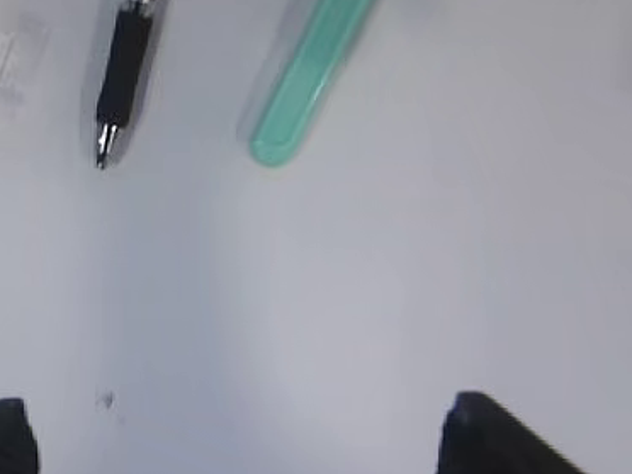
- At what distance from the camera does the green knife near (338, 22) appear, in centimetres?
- Approx. 27.3 cm.
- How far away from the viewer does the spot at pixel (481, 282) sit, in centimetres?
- Approx. 29.7 cm.
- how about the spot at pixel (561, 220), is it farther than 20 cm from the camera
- Yes.
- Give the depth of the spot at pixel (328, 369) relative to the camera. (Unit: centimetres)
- Approx. 30.2 cm.
